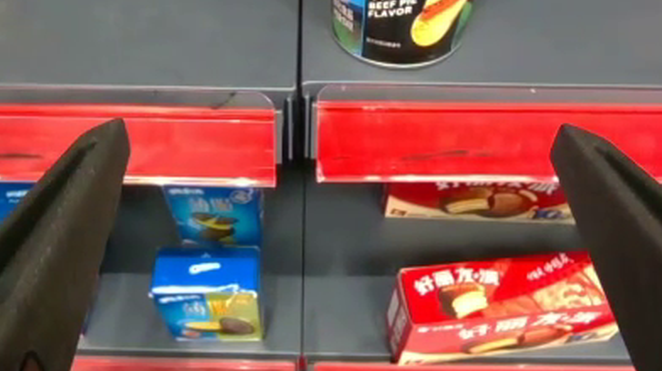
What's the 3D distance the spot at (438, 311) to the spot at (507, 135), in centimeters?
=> Roughly 27.3 cm.
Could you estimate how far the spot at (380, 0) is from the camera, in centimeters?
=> Roughly 23.0 cm.
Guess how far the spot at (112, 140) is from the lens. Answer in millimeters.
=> Roughly 111 mm.
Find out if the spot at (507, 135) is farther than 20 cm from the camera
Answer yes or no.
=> Yes.
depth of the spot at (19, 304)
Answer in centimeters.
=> Roughly 7.5 cm.
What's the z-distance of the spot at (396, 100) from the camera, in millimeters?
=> Roughly 253 mm.
